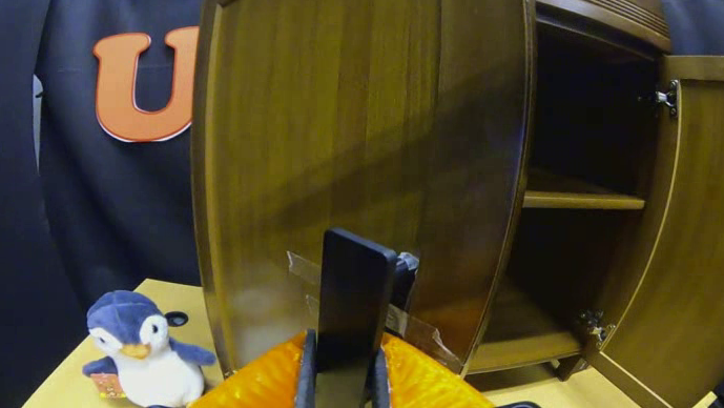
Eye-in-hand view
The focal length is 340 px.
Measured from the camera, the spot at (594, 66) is 40 centimetres away.
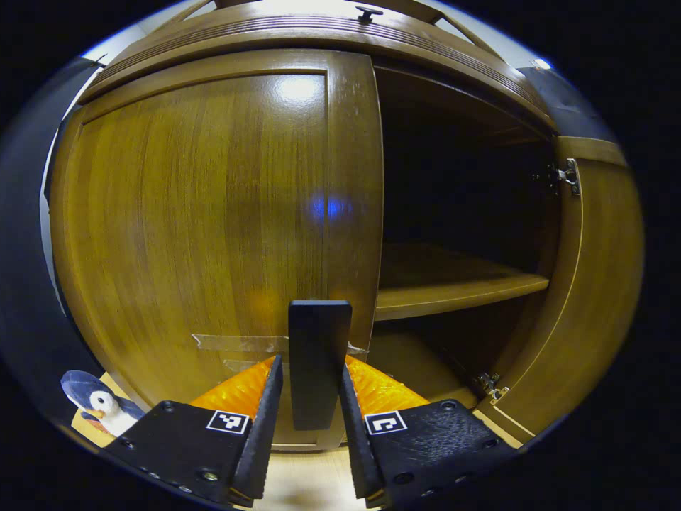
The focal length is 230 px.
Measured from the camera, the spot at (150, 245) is 11 centimetres away.
